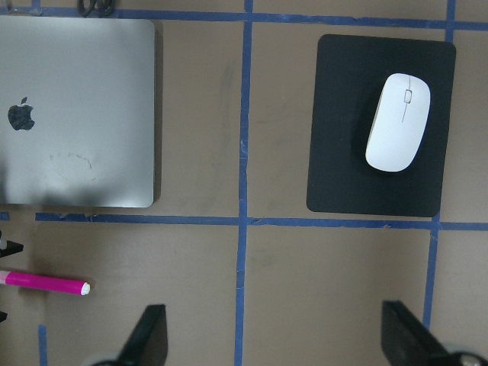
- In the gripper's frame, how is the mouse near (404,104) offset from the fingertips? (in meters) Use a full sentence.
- You'd move 0.167 m to the right, 0.119 m up and 0.256 m forward.
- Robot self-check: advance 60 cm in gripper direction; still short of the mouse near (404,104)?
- no
